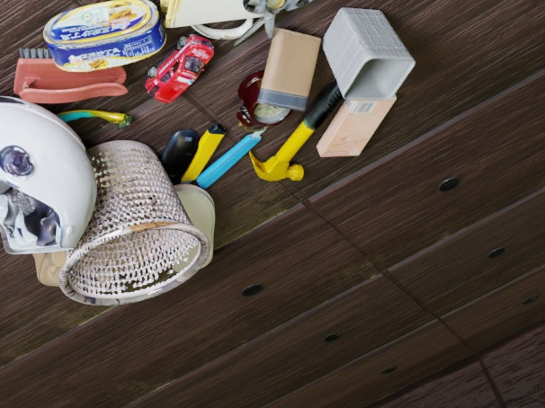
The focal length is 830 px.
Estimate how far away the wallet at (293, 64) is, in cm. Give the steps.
Opposite edges: (297, 32), (279, 107)
True span parallel to the image plane ≈ 11.4 cm
Span in pixels = √((297 - 279)² + (107 - 32)²) = 77 px
Distance from the camera = focal length × true span / span in pixels = 830 × 11.4 / 77 = 122.9 cm
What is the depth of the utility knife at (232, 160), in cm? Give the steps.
Opposite edges: (198, 186), (264, 129)
True span parallel to the image plane ≈ 14.8 cm
Span in pixels = √((264 - 198)² + (186 - 129)²) = 87 px
Distance from the camera = focal length × true span / span in pixels = 830 × 14.8 / 87 = 141.2 cm
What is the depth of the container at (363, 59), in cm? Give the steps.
Opposite edges: (367, 8), (367, 99)
True span parallel to the image plane ≈ 13.4 cm
Span in pixels = 99 - 8 = 91 px
Distance from the camera = focal length × true span / span in pixels = 830 × 13.4 / 91 = 122.2 cm
